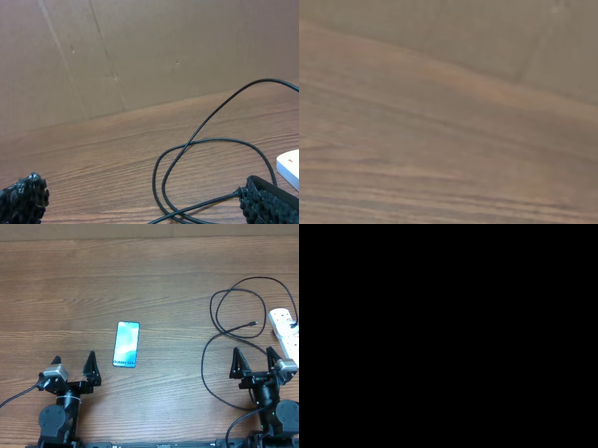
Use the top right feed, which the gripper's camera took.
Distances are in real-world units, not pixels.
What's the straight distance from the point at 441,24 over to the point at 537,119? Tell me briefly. 17.2 centimetres
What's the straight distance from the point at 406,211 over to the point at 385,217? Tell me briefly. 2.0 centimetres
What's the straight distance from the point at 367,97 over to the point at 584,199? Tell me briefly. 23.9 centimetres
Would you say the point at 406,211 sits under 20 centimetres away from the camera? no
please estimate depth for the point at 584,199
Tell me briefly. I'd estimate 50.0 centimetres.
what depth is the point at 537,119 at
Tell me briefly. The point at 537,119 sits about 60.9 centimetres away.
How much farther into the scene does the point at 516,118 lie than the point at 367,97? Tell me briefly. Something like 10.1 centimetres.
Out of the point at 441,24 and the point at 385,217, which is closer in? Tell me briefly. The point at 385,217 is in front.
